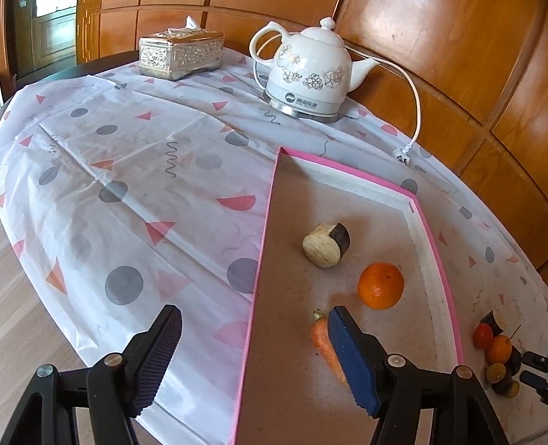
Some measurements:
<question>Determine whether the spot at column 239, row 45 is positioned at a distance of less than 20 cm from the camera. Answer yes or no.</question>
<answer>no</answer>
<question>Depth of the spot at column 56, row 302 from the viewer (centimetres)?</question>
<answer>14 cm</answer>
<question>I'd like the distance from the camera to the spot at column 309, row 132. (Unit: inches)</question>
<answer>14 in</answer>
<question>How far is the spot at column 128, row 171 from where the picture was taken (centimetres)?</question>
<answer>23 cm</answer>
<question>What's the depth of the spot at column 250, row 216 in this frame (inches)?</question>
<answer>9 in</answer>
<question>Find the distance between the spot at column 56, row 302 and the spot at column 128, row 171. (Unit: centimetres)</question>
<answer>15 cm</answer>
